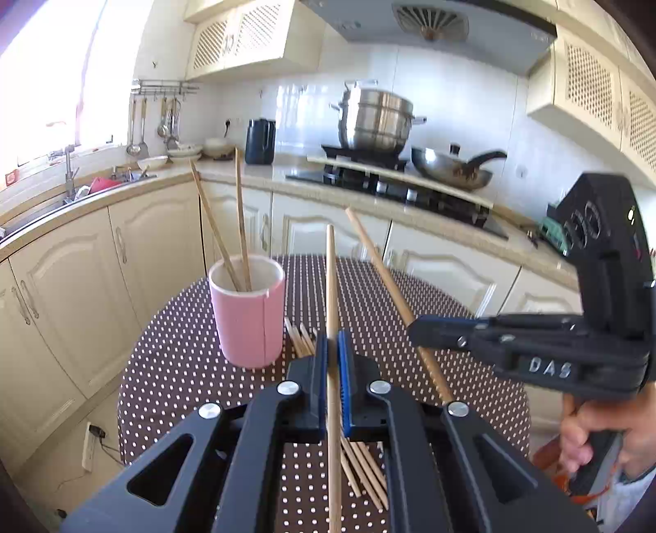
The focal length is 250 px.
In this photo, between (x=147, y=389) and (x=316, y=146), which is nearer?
(x=147, y=389)

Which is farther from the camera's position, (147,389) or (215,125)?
(215,125)

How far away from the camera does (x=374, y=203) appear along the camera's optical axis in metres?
0.686

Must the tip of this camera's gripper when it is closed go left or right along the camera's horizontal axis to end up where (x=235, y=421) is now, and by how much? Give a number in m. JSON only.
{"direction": "left", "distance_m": 0.031}

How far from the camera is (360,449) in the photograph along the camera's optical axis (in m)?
0.208

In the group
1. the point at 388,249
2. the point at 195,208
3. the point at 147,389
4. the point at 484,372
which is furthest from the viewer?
the point at 195,208

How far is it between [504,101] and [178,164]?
5.405ft

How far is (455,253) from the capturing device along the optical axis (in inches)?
25.54

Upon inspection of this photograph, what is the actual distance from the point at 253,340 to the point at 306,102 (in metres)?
1.366

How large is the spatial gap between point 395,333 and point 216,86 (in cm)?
182.6

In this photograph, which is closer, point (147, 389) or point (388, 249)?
point (147, 389)

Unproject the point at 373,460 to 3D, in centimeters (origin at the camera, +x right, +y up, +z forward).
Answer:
(4.3, -18.2, 19.6)

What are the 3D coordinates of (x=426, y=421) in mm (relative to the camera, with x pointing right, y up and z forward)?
(32, -49, 69)

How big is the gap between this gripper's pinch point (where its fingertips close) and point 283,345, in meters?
0.208

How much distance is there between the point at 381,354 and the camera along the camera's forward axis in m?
0.330

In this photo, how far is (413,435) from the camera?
5.7 centimetres

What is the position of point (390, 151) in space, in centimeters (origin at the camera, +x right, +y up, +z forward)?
(22.2, 45.1, 82.8)

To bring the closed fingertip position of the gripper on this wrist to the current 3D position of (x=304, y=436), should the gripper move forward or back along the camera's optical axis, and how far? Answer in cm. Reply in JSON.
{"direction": "back", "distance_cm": 6.3}

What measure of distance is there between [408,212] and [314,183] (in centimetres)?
33.6

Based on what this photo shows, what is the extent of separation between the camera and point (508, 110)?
2.452 ft

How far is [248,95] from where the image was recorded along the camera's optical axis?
125.0 centimetres

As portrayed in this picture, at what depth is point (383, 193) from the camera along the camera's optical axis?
78.8 centimetres

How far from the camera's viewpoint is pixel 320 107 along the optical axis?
45.09 inches

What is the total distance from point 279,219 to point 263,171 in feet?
0.876

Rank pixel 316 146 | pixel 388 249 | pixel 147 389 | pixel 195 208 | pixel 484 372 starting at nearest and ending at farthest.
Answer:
pixel 147 389, pixel 484 372, pixel 388 249, pixel 195 208, pixel 316 146

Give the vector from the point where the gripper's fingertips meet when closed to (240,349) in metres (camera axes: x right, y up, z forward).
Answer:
(-0.100, -0.049, 0.131)

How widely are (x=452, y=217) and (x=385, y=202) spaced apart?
0.223 meters
